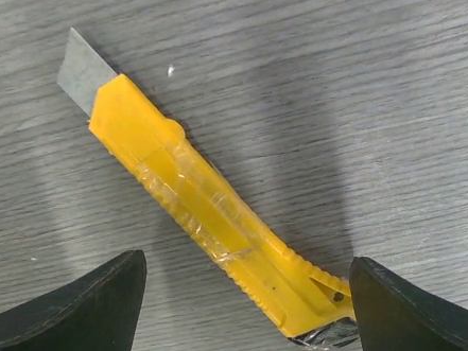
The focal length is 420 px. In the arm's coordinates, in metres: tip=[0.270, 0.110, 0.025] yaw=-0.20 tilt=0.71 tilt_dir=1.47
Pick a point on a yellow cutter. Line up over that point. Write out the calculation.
Yellow cutter: pixel (301, 298)
Spot straight below the gripper: (245, 268)
Offset right in the picture ≈ 0.020 m
Offset up in the picture ≈ -0.010 m
Picture right, in the arm's axes = (cos(yaw), sin(yaw)) = (cos(-0.20), sin(-0.20)) = (0.980, -0.199)
Picture up, in the arm's axes = (-sin(yaw), cos(yaw)) = (0.199, 0.980)
Move = offset right * picture right + offset up * picture up = 0.020 * (0.980, -0.199) + (-0.010) * (0.199, 0.980) = (0.018, -0.014) m
Target = tip + move = (0.270, 0.110) + (0.018, -0.014) = (0.288, 0.096) m
Length of the move = sqrt(0.018^2 + (-0.014)^2) = 0.023 m
Lined up before moving (within 0.02 m)? 0.023 >= 0.02, so no
